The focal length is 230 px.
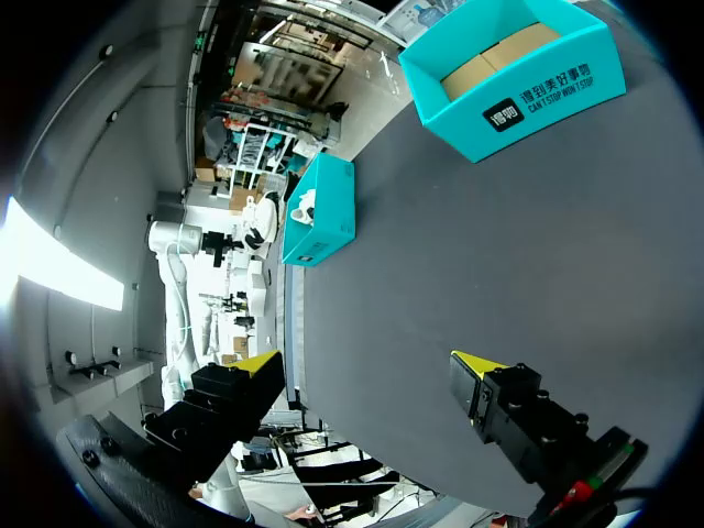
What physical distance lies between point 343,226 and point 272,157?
12.030 feet

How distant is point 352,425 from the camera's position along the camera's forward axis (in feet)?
1.985

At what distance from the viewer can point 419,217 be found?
0.480 metres

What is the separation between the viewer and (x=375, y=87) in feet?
7.623

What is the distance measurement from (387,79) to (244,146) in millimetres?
2433

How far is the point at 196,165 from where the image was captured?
3.411m

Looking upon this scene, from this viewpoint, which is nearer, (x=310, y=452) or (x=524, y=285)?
(x=524, y=285)

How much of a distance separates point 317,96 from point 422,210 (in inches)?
189.62

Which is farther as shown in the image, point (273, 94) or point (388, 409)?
point (273, 94)

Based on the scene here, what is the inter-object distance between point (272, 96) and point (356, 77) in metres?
1.451

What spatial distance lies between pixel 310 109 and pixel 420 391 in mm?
3866

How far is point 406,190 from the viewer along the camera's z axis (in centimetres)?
52.2

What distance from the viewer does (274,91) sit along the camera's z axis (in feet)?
8.624

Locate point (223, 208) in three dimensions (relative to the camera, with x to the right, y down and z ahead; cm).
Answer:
(-309.3, -134.6, 417.1)

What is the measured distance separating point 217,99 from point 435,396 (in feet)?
12.298

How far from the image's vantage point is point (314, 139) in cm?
300.9

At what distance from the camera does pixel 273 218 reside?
566mm

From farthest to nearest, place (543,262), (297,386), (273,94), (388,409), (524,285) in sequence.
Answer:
1. (273,94)
2. (297,386)
3. (388,409)
4. (524,285)
5. (543,262)

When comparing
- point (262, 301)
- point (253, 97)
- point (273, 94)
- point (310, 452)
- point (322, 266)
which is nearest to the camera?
point (322, 266)

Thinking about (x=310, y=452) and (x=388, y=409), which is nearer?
(x=388, y=409)

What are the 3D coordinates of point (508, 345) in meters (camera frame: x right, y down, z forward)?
(0.212, 0.113, 0.286)

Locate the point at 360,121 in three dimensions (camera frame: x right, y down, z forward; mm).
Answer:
(-90, -1932, 2547)

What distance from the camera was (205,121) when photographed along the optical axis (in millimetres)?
2848
